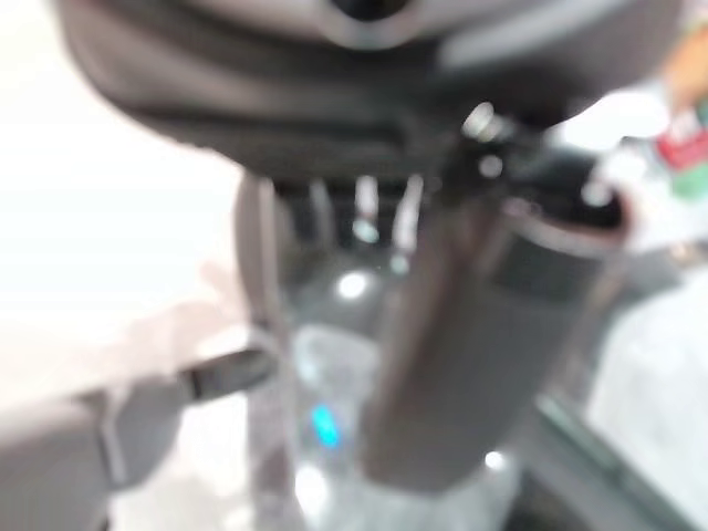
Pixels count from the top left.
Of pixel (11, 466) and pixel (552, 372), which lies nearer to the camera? Pixel (552, 372)
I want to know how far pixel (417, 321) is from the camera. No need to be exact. Roughly 69 millimetres
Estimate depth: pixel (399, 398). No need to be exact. Roughly 77 millimetres
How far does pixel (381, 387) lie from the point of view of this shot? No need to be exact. Roughly 82 millimetres
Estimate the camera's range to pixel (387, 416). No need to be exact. Roughly 81 millimetres
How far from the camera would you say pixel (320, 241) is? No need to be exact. Roughly 168 millimetres
